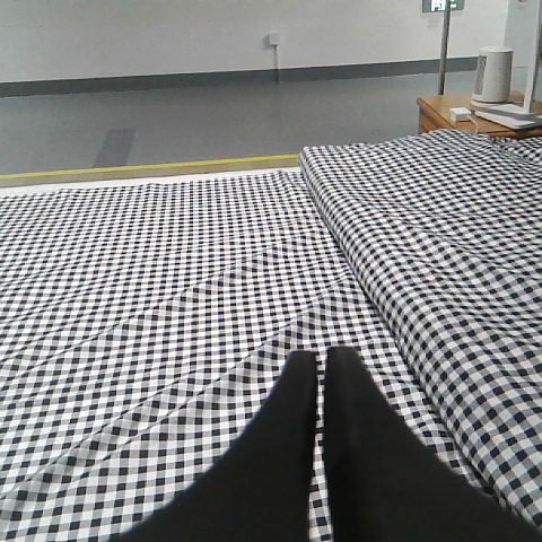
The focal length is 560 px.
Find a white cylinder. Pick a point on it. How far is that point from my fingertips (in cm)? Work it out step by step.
Where the fingertips would meet: at (325, 385), depth ≈ 12.0 cm
White cylinder: at (494, 78), depth ≈ 194.6 cm
Forward = object depth − fingertip depth = 194.6 − 12.0 = 182.6 cm
Right of the fingertips ≈ 58.6 cm
Down from the fingertips ≈ -60.9 cm
Straight-line distance = √(forward² + right² + down²) = √(182.6² + 58.6² + (-60.9)²) = 201.2 cm
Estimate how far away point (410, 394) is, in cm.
73.3
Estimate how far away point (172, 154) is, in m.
3.23
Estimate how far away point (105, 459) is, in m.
0.65
